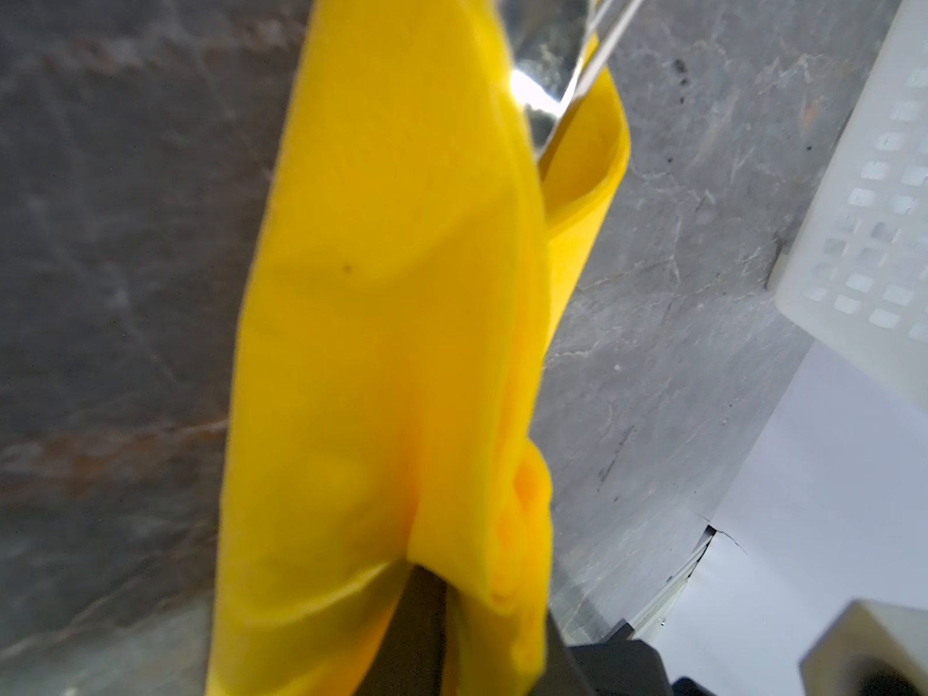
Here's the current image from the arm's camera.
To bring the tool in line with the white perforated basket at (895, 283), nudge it right.
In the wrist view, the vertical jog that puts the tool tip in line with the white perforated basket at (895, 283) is 34 millimeters up.
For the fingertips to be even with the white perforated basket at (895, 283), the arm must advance 95 millimeters.
